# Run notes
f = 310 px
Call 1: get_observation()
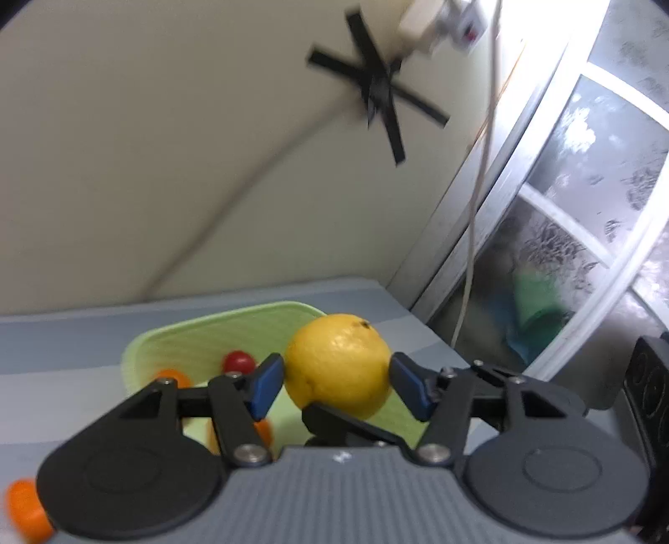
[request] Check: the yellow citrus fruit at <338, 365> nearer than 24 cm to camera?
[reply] yep
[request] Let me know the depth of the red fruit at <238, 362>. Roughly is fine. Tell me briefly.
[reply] Looks like 21 cm.
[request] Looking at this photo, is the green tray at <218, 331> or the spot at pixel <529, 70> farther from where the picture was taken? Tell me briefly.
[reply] The spot at pixel <529, 70>, it's more distant.
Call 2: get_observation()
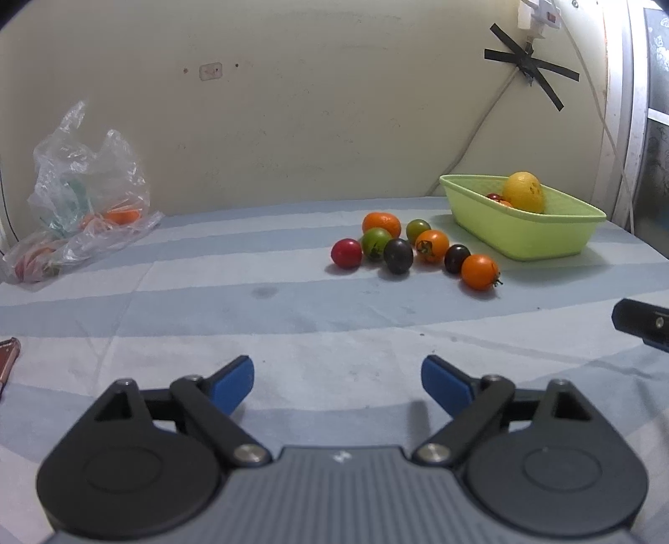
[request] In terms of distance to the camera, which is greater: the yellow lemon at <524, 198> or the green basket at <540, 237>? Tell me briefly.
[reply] It would be the yellow lemon.
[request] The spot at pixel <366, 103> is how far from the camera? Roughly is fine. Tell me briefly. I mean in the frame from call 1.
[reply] About 27 cm from the camera.
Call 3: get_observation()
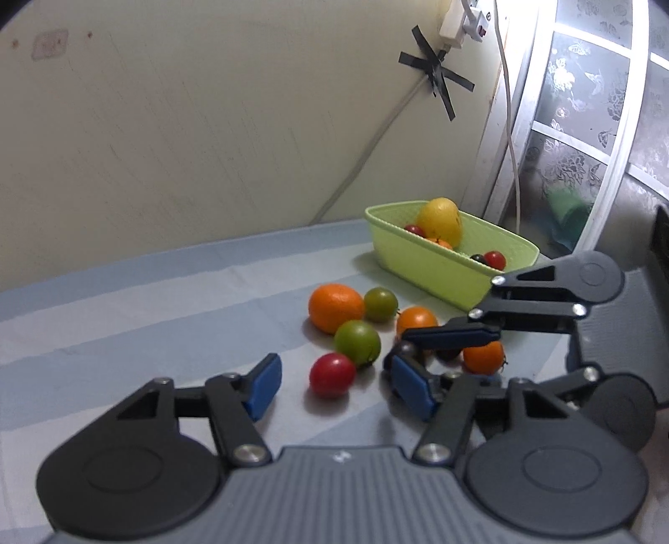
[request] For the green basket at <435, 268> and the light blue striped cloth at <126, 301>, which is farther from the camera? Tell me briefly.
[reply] The green basket sits farther back.
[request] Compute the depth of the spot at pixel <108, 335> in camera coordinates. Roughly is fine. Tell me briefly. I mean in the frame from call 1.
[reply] The spot at pixel <108, 335> sits about 21 cm away.
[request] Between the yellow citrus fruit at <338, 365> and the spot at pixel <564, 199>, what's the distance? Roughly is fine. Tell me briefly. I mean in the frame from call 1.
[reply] About 48 cm.
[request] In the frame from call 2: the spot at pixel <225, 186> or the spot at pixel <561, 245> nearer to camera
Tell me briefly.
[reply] the spot at pixel <561, 245>
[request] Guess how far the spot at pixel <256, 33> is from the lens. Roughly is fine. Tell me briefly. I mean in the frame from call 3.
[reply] It's 22 cm away.
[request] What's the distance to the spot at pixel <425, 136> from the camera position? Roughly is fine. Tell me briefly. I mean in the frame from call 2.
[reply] 43 cm, roughly.
